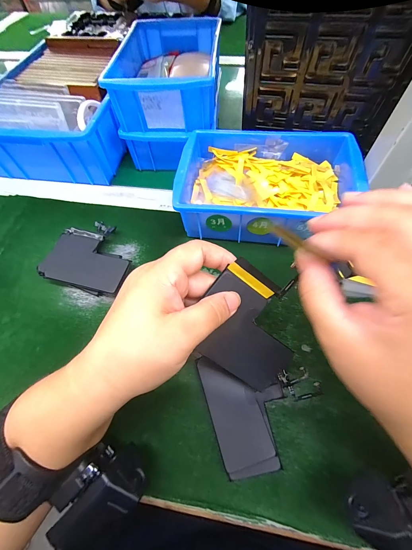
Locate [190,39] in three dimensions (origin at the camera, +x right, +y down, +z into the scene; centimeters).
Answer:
(-2.4, -36.7, 38.0)

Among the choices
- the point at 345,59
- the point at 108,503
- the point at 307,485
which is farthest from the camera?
the point at 345,59

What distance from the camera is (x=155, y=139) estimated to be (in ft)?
1.11

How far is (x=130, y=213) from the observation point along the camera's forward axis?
1.126ft

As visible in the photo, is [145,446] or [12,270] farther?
[12,270]

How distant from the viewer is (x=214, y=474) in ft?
0.64

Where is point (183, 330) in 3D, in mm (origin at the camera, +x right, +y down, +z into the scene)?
(-12, 31, 135)

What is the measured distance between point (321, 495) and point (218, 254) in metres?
0.20

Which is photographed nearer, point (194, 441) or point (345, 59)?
point (194, 441)

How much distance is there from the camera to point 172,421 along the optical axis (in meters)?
0.21

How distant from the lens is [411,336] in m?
0.10

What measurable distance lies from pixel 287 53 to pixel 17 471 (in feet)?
1.26

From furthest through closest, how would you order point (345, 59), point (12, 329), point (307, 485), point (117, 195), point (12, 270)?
1. point (117, 195)
2. point (12, 270)
3. point (12, 329)
4. point (345, 59)
5. point (307, 485)

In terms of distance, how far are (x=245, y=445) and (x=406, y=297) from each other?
0.550ft

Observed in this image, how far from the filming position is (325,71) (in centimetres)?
24.3

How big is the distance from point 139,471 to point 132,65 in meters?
0.48

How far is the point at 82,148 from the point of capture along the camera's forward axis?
0.32 metres

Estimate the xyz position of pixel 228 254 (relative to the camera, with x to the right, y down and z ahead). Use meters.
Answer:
(0.016, -0.014, 0.171)

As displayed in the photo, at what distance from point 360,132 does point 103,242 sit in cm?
33.6

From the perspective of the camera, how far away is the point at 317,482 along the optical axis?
0.19 metres

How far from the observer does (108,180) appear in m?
0.37

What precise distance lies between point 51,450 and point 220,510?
0.14m

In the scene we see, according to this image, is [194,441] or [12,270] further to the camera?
[12,270]
